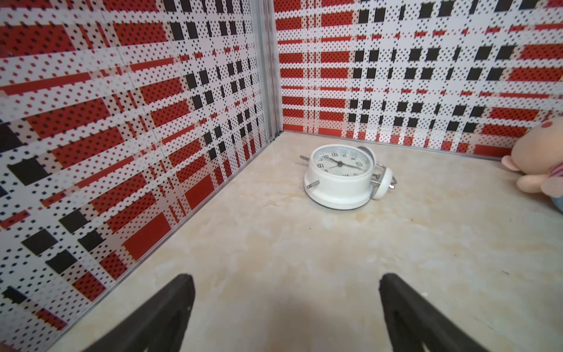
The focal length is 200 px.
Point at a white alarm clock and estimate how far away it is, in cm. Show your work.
Position in the image: (337, 173)
Edges: (304, 181), (391, 170)
Apparent size = sqrt((391 - 304)**2 + (181 - 170)**2) = 88 px
Physical size ~ 13.1 cm
Distance from the camera = focal length * physical size / apparent size = 200 * 13.1 / 88 = 29.8 cm
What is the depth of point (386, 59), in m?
0.426
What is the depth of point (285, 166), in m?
0.417
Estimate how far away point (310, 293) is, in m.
0.215
